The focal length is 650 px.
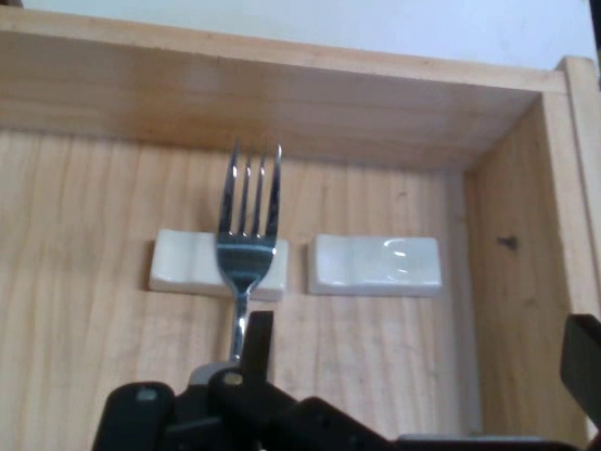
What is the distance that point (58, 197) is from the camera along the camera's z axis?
1.232 ft

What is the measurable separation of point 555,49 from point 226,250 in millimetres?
305

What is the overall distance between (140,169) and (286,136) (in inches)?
3.51

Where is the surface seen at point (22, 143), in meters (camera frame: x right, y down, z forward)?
(-0.162, -0.048, 0.385)

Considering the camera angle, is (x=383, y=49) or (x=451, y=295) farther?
(x=383, y=49)

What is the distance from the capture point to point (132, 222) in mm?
375

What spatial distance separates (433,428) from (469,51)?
0.892 feet

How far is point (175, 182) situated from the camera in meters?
0.39

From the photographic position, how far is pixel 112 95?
1.166ft

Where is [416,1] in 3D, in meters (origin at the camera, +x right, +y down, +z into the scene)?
(0.086, -0.168, 0.494)

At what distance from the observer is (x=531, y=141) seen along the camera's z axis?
35.0 centimetres

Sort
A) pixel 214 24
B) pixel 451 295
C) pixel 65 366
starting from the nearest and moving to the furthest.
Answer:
pixel 65 366 < pixel 451 295 < pixel 214 24

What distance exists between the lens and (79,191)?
1.242ft

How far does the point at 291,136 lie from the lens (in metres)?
0.39

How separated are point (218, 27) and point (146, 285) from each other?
0.20 meters

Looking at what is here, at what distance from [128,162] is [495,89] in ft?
0.69

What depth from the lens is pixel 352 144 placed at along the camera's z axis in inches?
15.44

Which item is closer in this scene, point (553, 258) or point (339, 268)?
point (553, 258)

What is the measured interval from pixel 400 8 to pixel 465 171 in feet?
0.49

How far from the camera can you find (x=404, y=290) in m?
0.37

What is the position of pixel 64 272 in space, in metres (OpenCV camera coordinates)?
(-0.128, 0.026, 0.359)

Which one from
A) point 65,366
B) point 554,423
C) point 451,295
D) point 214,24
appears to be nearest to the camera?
point 554,423

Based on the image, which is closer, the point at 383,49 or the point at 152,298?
the point at 152,298
